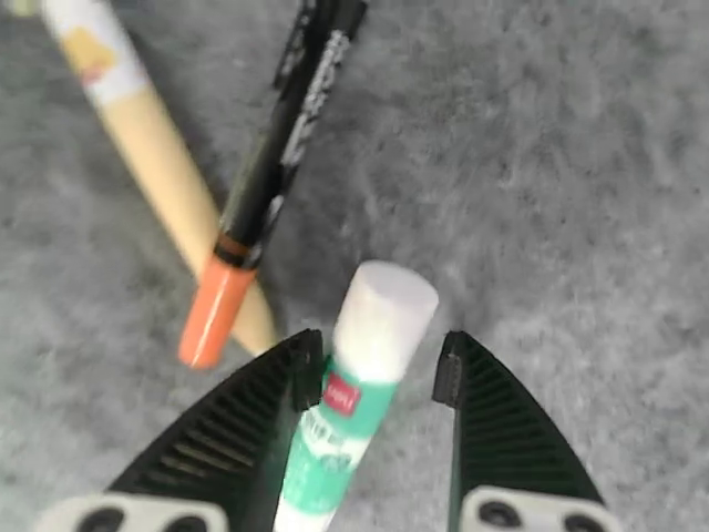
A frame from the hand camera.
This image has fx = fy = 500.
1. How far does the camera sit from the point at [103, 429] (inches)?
Depth: 5.6 in.
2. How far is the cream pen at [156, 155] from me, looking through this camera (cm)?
It's 10.8 cm away.
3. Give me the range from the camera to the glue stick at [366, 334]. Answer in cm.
The depth is 11.5 cm.
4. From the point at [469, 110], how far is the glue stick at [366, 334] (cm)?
5.5 cm
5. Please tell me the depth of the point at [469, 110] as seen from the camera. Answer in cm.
I'd estimate 10.9 cm.
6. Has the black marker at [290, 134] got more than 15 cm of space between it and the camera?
No
